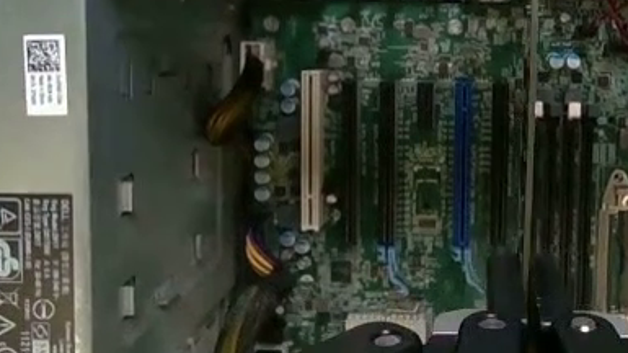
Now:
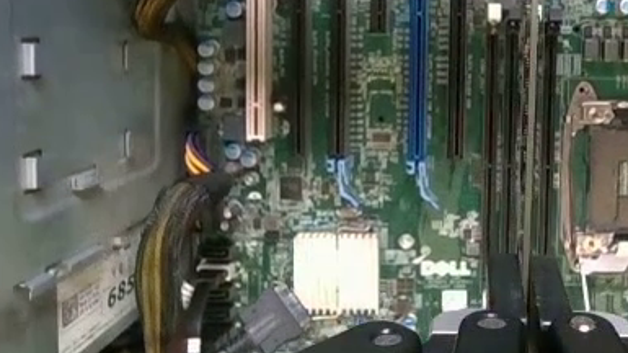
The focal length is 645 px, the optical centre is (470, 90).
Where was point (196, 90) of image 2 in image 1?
[252, 181]
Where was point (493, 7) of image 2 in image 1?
[536, 104]
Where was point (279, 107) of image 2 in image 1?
[333, 198]
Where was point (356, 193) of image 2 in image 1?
[403, 276]
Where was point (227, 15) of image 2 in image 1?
[281, 111]
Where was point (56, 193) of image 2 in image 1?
[145, 311]
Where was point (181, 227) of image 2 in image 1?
[254, 331]
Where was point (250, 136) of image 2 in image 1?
[305, 226]
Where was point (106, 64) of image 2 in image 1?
[181, 177]
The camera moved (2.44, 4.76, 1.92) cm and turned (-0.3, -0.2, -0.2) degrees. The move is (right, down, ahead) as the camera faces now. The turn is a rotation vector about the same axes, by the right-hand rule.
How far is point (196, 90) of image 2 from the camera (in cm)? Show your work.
Match in image 1: (252, 181)
Lens distortion: small
With the camera's turn undone = (252, 181) rotated by (0.3, 0.2, 0.2) degrees = (254, 177)
Disparity in y = 177 - 90 = 87 px
Pixels from centre = 177 - 90 = 87 px
Depth = (focal length · move down - pixels from centre · move ahead) / disparity = (645 · 4.76 - 87 · 1.92) / 87 = (3070.2 - 167.04) / 87 = 2903.16 / 87 = 33.4 cm
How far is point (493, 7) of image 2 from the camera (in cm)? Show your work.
Match in image 1: (536, 104)
Lens distortion: small
With the camera's turn undone = (536, 104) rotated by (0.3, 0.2, 0.2) degrees = (538, 101)
Disparity in y = 101 - 7 = 94 px
Pixels from centre = 101 - 90 = 11 px
Depth = (focal length · move down - pixels from centre · move ahead) / disparity = (645 · 4.76 - 11 · 1.92) / 94 = (3070.2 - 21.12) / 94 = 3049.08 / 94 = 32.4 cm
